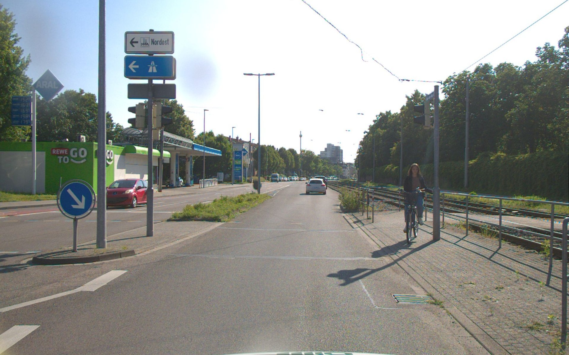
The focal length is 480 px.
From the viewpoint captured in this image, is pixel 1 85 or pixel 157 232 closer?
pixel 157 232

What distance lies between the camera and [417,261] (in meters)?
8.51

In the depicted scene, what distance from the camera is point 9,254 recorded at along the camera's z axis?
9.20 m

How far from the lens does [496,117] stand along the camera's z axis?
53.0 m

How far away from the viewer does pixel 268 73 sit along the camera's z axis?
35072mm

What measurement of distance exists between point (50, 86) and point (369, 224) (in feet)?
83.5

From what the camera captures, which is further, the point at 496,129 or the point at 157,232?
the point at 496,129

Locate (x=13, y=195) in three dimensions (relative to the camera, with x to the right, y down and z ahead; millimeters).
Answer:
(-17014, 1221, 29494)

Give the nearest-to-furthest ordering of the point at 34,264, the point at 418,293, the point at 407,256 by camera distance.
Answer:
the point at 418,293 < the point at 34,264 < the point at 407,256

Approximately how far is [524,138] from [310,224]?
3527cm

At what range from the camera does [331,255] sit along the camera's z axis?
934cm

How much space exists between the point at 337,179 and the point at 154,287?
48346mm

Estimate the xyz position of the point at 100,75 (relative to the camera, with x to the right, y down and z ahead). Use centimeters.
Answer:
(-364, -183, 923)

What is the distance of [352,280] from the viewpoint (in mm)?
7097

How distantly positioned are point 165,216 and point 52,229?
4865 mm

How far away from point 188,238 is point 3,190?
30.4 metres

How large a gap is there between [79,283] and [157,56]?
638cm

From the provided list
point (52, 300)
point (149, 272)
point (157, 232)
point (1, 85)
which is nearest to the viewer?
point (52, 300)

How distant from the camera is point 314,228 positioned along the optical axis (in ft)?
46.8

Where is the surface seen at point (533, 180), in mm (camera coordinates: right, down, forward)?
(16766, 415, 32828)

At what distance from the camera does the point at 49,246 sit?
399 inches

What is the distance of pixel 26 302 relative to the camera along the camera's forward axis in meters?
5.71

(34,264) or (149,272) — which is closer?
(149,272)
